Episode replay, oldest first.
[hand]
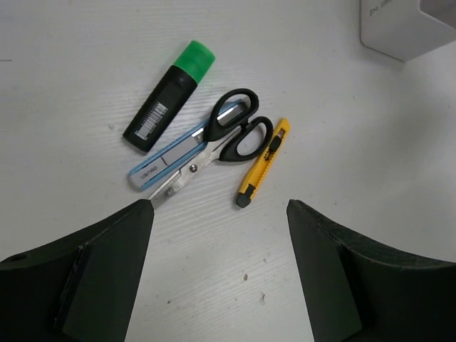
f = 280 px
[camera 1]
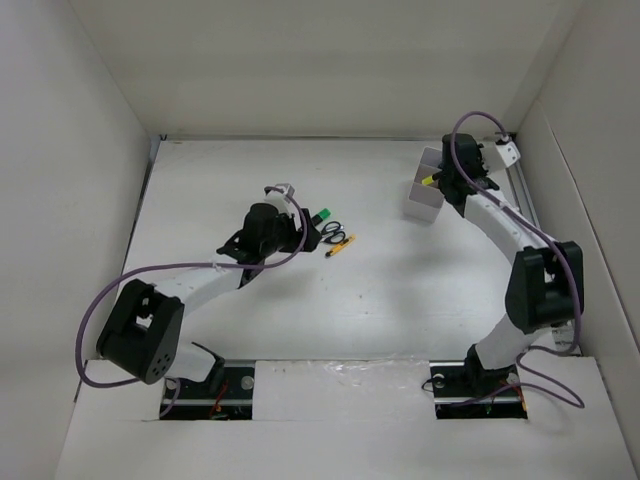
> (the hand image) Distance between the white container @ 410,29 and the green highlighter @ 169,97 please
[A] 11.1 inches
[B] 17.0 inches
A
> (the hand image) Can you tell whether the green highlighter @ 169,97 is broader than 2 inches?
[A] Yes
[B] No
B
